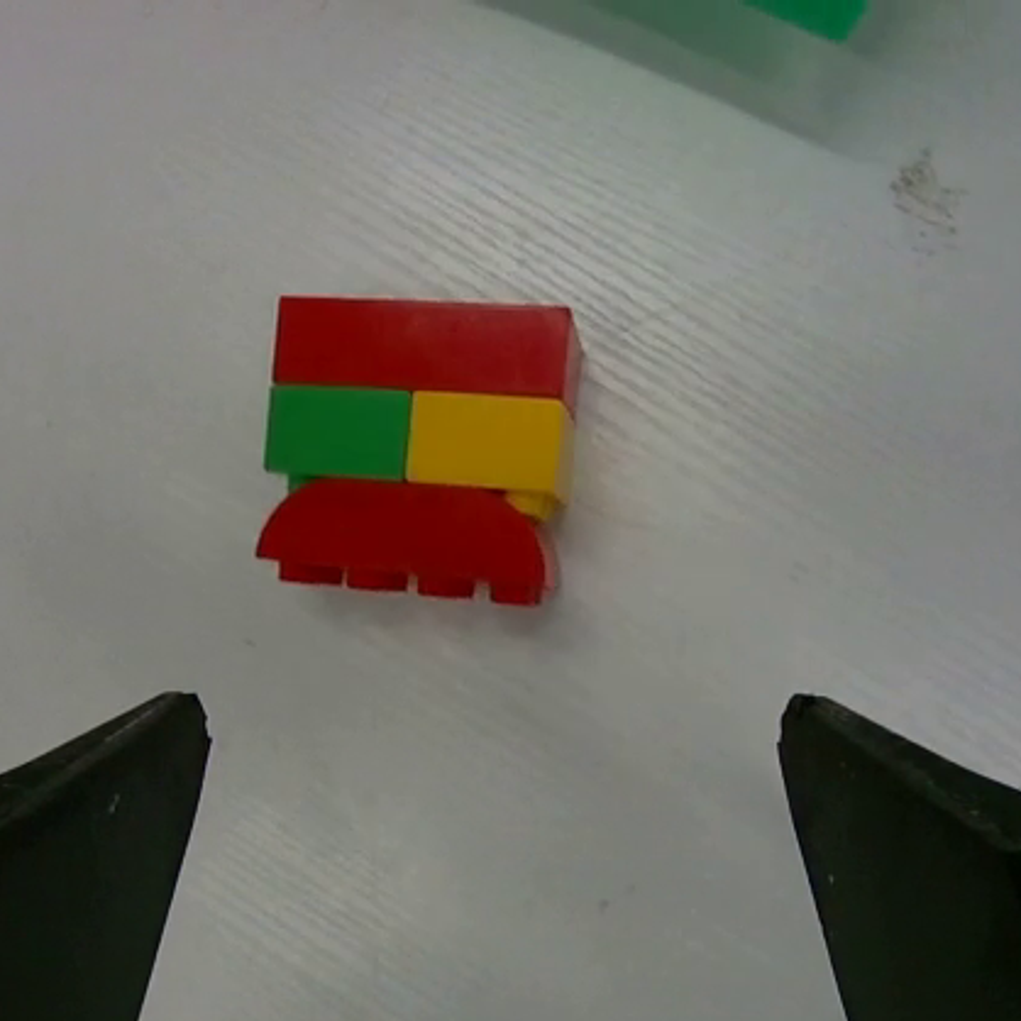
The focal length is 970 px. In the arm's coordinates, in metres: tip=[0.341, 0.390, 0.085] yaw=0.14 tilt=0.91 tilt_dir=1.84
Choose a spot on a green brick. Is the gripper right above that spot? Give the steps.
Green brick: at (326, 428)
Going straight down, the gripper lands at: (546, 685)
Gap right in the picture ~ -0.043 m
Gap up in the picture ~ 0.056 m
Picture right, in the arm's axes = (cos(yaw), sin(yaw)) = (cos(0.14), sin(0.14)) = (0.990, 0.140)
Picture up, in the arm's axes = (-sin(yaw), cos(yaw)) = (-0.140, 0.990)
Move = gap right * picture right + gap up * picture up = -0.043 * (0.990, 0.140) + 0.056 * (-0.140, 0.990) = (-0.050, 0.049) m
Target = tip + move = (0.341, 0.390) + (-0.050, 0.049) = (0.291, 0.439) m
Distance to move = sqrt((-0.050)**2 + 0.049**2) = 0.070 m
Lined up (within 0.02 m)? 0.070 >= 0.02, so no
